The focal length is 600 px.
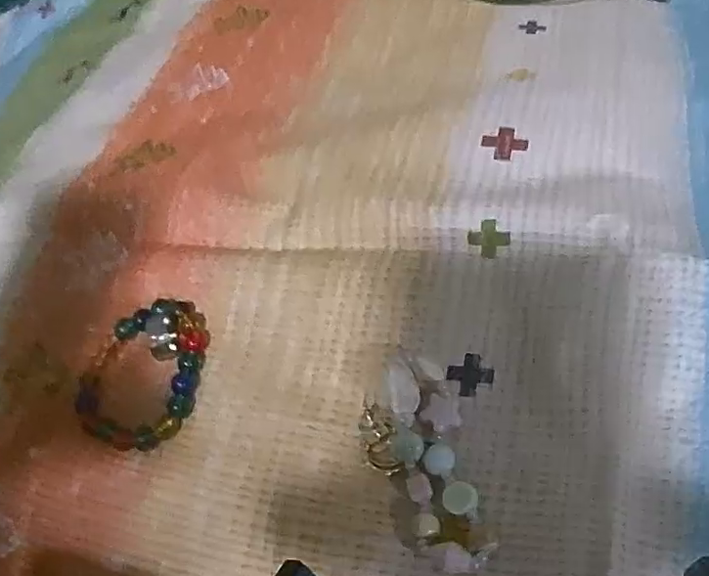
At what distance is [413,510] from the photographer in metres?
0.180

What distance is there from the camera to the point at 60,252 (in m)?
0.289

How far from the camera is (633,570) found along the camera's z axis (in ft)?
0.490

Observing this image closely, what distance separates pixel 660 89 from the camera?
0.266m

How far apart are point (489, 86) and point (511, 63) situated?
0.99 inches

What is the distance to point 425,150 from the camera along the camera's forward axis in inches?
10.46

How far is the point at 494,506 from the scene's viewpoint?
6.85 inches

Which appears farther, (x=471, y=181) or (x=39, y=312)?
(x=39, y=312)

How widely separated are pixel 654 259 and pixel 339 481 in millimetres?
140

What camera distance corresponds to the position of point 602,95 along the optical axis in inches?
10.58

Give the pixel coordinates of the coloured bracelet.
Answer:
(151, 379)

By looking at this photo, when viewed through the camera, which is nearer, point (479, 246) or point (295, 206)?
point (479, 246)

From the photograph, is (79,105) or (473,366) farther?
(79,105)

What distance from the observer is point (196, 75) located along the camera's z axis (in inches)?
13.83

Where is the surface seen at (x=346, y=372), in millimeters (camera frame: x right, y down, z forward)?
(-3, 30, 215)

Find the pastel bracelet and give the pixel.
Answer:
[426, 463]

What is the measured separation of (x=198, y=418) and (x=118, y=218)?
5.02 inches

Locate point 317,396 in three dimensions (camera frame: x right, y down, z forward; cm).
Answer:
(-1.4, 3.8, 21.3)

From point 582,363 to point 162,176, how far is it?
22.5 centimetres
